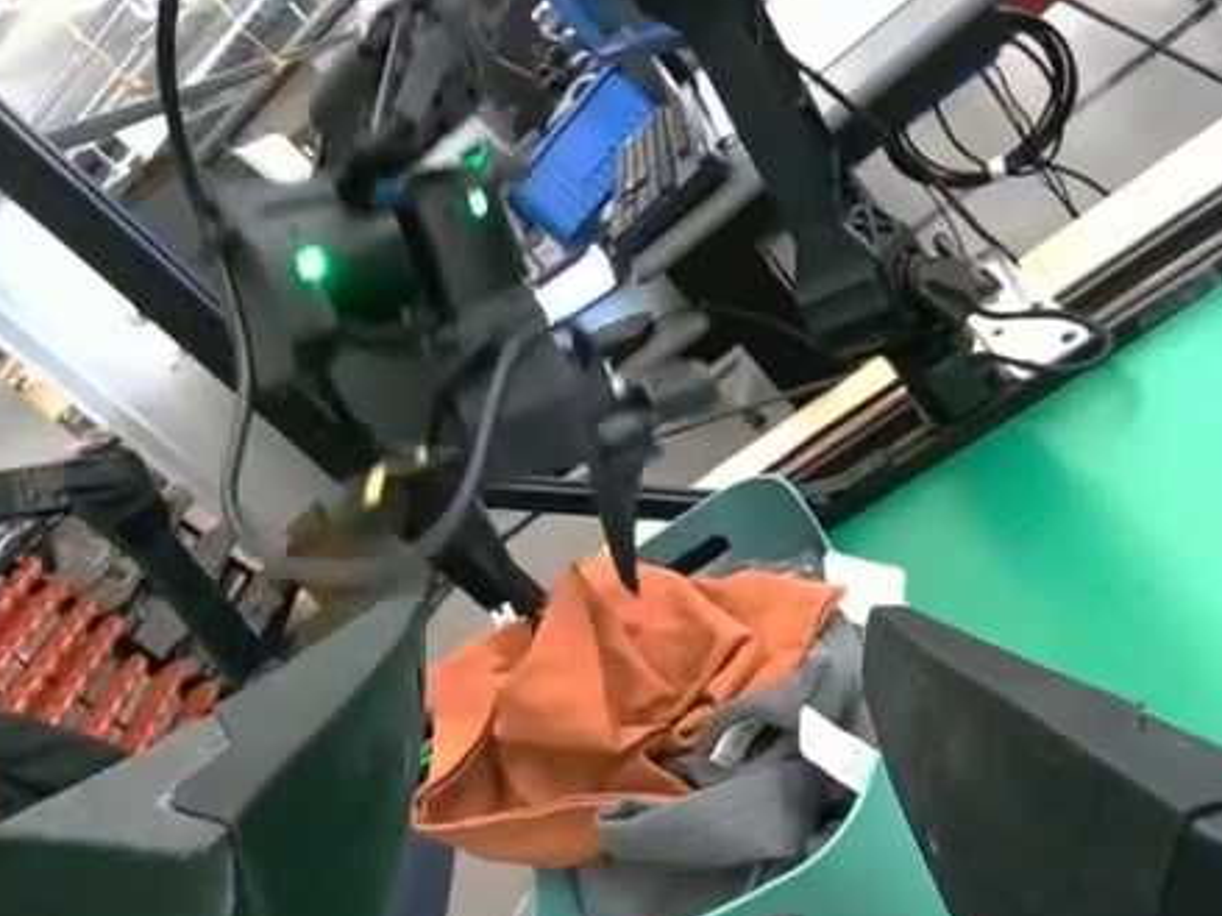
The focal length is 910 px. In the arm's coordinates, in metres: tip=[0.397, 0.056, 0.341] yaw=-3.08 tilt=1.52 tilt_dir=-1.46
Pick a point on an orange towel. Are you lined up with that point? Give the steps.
Orange towel: pixel (574, 700)
Spot straight below the gripper: below the picture
Gap right in the picture ≈ -0.146 m
Gap up in the picture ≈ 0.260 m
Picture right, in the arm's axes = (cos(yaw), sin(yaw)) = (cos(-3.08), sin(-3.08)) = (-0.998, -0.062)
Picture up, in the arm's axes = (-sin(yaw), cos(yaw)) = (0.062, -0.998)
Move = gap right × picture right + gap up × picture up = -0.146 × (-0.998, -0.062) + 0.260 × (0.062, -0.998) = (0.162, -0.250) m
Goal = tip + move = (0.397, 0.056) + (0.162, -0.250) = (0.559, -0.194) m
Distance to move = √(0.162² + (-0.250)²) = 0.298 m
Lined up (within 0.02 m)? 0.298 ≥ 0.02, so no
